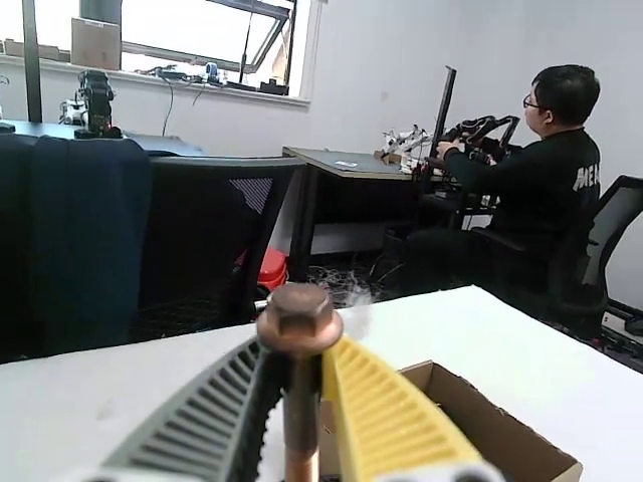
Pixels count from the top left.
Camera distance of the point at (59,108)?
1.97 m
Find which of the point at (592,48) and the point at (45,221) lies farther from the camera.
the point at (592,48)
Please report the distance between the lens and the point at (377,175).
2.29 m
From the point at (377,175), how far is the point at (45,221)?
1.92 m
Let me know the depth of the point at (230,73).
2.43 m
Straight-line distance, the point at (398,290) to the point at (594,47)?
1.74 m
